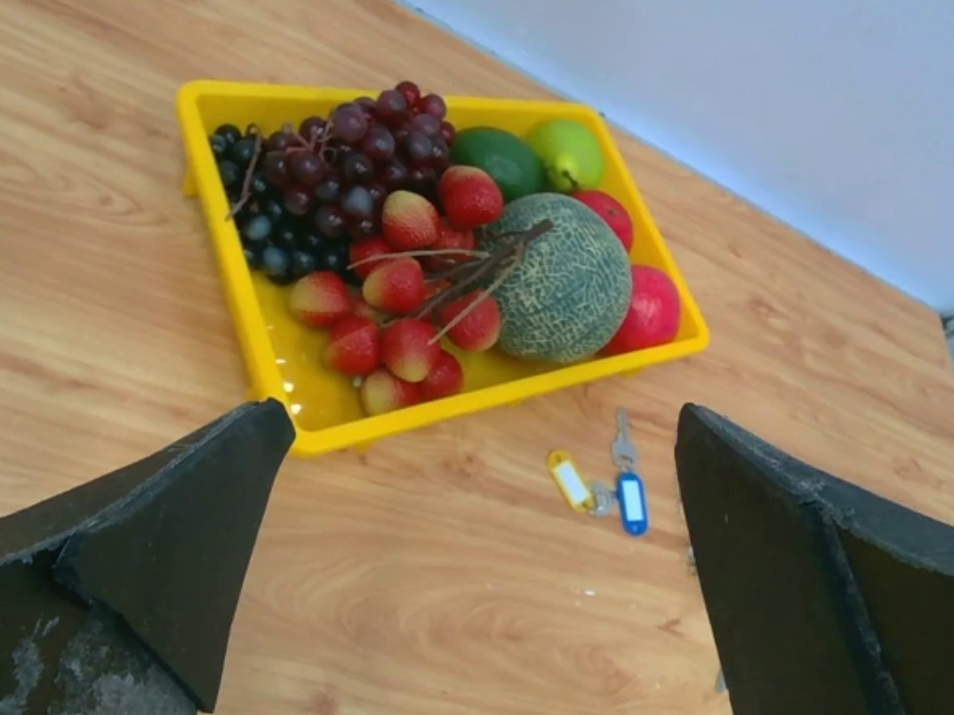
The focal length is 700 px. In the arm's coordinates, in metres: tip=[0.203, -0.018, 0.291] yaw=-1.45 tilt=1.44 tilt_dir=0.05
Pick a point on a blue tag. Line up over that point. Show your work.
Blue tag: at (626, 484)
Going straight down, the gripper lands at: (218, 610)
Error right in the picture ≈ 0.284 m
Error up in the picture ≈ 0.115 m
Picture right, in the arm's axes = (cos(yaw), sin(yaw)) = (cos(-1.45), sin(-1.45)) = (0.121, -0.993)
Picture up, in the arm's axes = (-sin(yaw), cos(yaw)) = (0.993, 0.121)
Move = error right × picture right + error up × picture up = 0.284 × (0.121, -0.993) + 0.115 × (0.993, 0.121) = (0.149, -0.268) m
Goal = tip + move = (0.203, -0.018) + (0.149, -0.268) = (0.352, -0.286) m
Length of the move = √(0.149² + (-0.268)²) = 0.307 m
Already lined up (within 0.02 m)? 0.307 ≥ 0.02, so no
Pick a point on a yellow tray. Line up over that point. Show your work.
Yellow tray: at (327, 406)
Going straight down, the gripper lands at: (218, 610)
Error right in the picture ≈ 0.043 m
Error up in the picture ≈ 0.126 m
Picture right, in the arm's axes = (cos(yaw), sin(yaw)) = (cos(-1.45), sin(-1.45)) = (0.121, -0.993)
Picture up, in the arm's axes = (-sin(yaw), cos(yaw)) = (0.993, 0.121)
Move = error right × picture right + error up × picture up = 0.043 × (0.121, -0.993) + 0.126 × (0.993, 0.121) = (0.130, -0.027) m
Goal = tip + move = (0.203, -0.018) + (0.130, -0.027) = (0.333, -0.045) m
Length of the move = √(0.130² + (-0.027)²) = 0.133 m
Already lined up (within 0.02 m)? 0.133 ≥ 0.02, so no
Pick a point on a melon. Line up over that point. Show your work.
Melon: at (565, 293)
Going straight down, the gripper lands at: (218, 610)
Error right in the picture ≈ 0.161 m
Error up in the picture ≈ 0.190 m
Picture right, in the arm's axes = (cos(yaw), sin(yaw)) = (cos(-1.45), sin(-1.45)) = (0.121, -0.993)
Picture up, in the arm's axes = (-sin(yaw), cos(yaw)) = (0.993, 0.121)
Move = error right × picture right + error up × picture up = 0.161 × (0.121, -0.993) + 0.190 × (0.993, 0.121) = (0.208, -0.137) m
Goal = tip + move = (0.203, -0.018) + (0.208, -0.137) = (0.411, -0.155) m
Length of the move = √(0.208² + (-0.137)²) = 0.249 m
Already lined up (within 0.02 m)? 0.249 ≥ 0.02, so no
